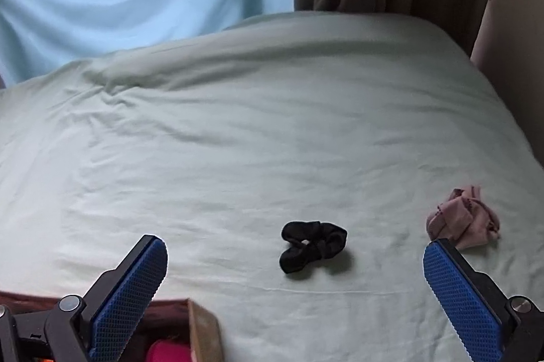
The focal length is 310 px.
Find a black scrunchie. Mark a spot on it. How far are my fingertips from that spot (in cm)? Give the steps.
Where the fingertips would meet: pixel (295, 237), depth ≈ 13.1 cm
Black scrunchie: pixel (313, 246), depth ≈ 35.3 cm
Forward = object depth − fingertip depth = 35.3 − 13.1 = 22.2 cm
Right of the fingertips ≈ 2.1 cm
Down from the fingertips ≈ 7.1 cm
Distance = √(forward² + right² + down²) = √(22.2² + 2.1² + 7.1²) = 23.4 cm
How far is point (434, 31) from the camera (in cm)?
62.5
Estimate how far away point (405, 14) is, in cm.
70.7
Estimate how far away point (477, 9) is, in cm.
66.8
